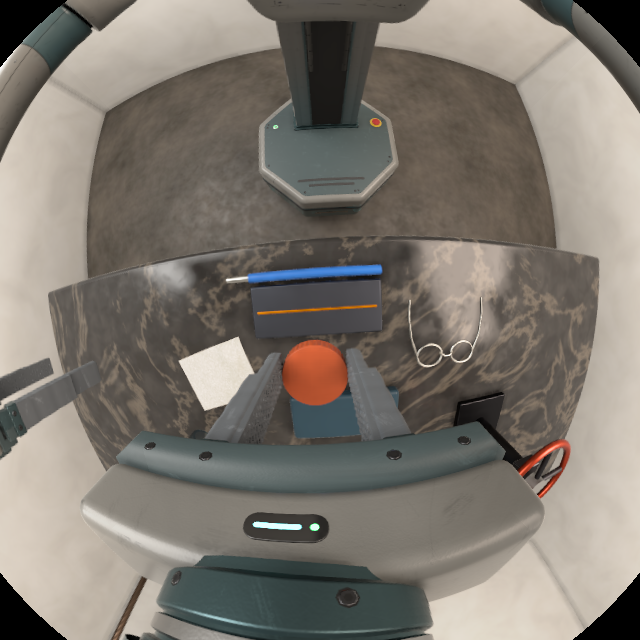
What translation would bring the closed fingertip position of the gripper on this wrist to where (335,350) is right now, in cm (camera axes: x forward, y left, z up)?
(-1.0, -1.7, 1.3)

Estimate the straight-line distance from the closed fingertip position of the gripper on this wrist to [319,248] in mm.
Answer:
246

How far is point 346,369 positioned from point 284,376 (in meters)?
0.050

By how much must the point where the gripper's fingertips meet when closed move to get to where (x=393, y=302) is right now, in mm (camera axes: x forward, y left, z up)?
(206, -131, 67)

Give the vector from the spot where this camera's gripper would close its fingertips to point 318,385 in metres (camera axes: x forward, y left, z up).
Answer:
(-0.010, -0.003, -0.016)

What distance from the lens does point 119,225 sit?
1073 mm

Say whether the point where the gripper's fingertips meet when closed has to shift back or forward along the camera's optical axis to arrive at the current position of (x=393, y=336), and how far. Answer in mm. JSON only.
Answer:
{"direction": "forward", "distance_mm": 218}

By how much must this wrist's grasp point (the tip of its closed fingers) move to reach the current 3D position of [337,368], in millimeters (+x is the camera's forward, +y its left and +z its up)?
(-13, -18, -1)

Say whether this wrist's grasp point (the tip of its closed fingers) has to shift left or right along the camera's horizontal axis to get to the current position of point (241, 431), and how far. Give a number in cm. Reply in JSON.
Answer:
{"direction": "left", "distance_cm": 3.0}

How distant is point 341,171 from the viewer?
0.800 m

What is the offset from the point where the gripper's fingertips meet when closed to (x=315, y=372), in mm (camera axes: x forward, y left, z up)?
(-12, -1, -5)

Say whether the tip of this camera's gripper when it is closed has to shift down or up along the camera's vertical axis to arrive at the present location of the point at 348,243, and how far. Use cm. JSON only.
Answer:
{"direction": "up", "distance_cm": 16.4}

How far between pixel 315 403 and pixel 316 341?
53mm

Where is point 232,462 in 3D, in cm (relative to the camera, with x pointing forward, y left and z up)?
(6.3, 2.6, -4.3)

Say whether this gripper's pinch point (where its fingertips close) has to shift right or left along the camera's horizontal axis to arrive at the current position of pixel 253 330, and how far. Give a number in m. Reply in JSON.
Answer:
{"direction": "left", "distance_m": 0.113}

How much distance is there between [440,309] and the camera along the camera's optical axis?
413 millimetres

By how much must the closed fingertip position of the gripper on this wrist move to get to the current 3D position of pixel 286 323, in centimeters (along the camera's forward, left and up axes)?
(20.3, 5.2, 3.1)

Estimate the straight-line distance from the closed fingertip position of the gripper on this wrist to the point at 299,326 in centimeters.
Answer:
20.8

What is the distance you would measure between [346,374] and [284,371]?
1.96 inches

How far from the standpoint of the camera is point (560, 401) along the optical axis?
0.459 m
